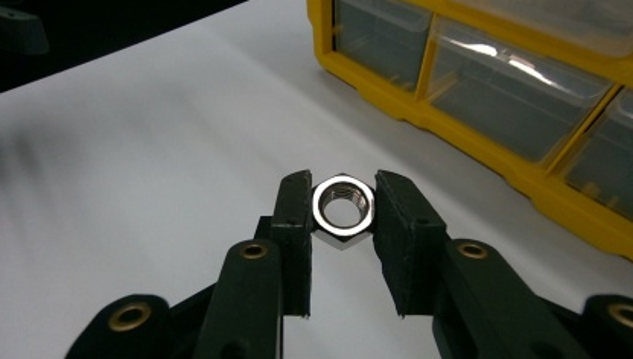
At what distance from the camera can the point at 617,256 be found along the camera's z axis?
22.7 cm

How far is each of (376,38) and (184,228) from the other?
0.237 meters

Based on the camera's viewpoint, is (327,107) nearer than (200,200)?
No

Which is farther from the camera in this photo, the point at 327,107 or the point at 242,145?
the point at 327,107

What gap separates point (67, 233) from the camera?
25.9cm

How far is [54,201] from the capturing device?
280mm

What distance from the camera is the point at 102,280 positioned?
0.233 m

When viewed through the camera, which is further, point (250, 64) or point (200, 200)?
point (250, 64)

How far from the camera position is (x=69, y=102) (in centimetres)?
36.8

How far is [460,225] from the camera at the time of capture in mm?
248

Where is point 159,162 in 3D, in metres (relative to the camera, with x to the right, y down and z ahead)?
(-0.145, -0.016, 0.304)

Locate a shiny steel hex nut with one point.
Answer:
[343, 206]

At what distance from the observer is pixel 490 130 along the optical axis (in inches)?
10.35

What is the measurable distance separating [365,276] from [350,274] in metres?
0.010

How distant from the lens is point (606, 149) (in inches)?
8.04

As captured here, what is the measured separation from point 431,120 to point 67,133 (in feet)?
1.178

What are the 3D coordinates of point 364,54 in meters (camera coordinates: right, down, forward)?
(0.048, -0.125, 0.329)

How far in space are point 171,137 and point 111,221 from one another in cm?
9.8
